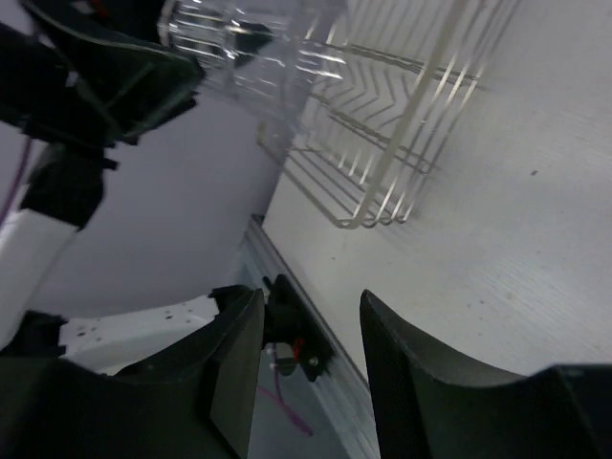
Where along the depth axis is point <238, 332>, counting from the camera in cm? No need to be exact. Say it as you would aloud.
Answer: ten centimetres
Where along the depth axis is point <313, 322>, counting from the camera in cm? No need to be exact. Say it as you would aloud.
Answer: fifty-nine centimetres
Where along the depth axis is point <587, 61>, counting from the camera in cm? No need to be exact. Say it as you would aloud.
Answer: thirty-two centimetres
